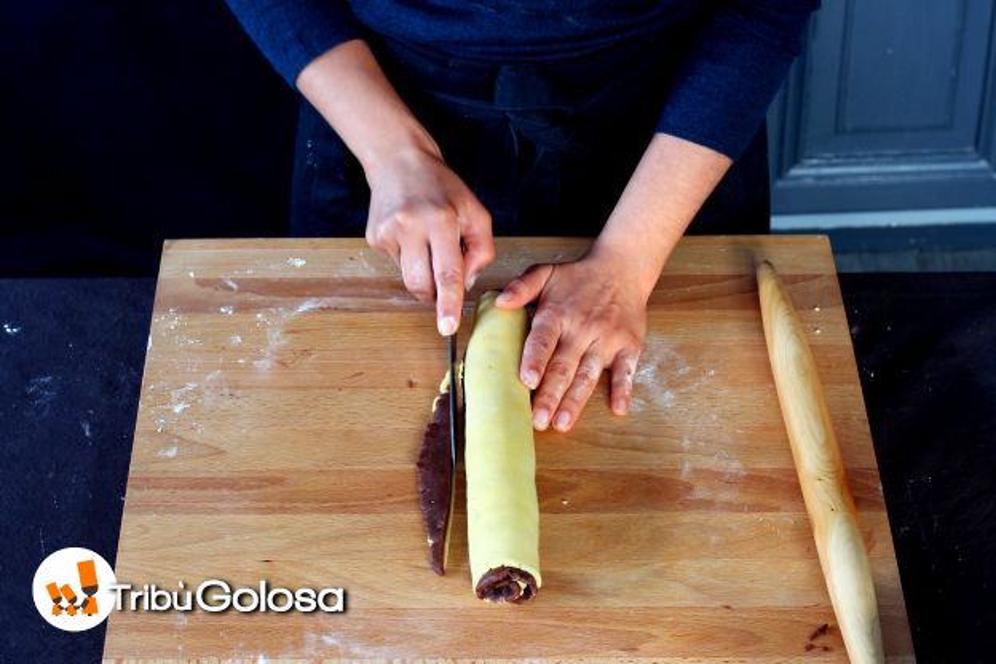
Am I right that the dough roll is wider than 0.02 m? yes
More than 0.06 m wide: is that true of the knife located at column 441, row 463? no
Please determine how far apart the spiral of chocolate filling located at column 506, row 584 and the black apron located at column 525, row 141 are. Give it in metres. Round it. Close to 0.5 m.
How far does the black apron lie from the point of view of this shot? Give it in metres. Round it. Looks like 1.6 m.
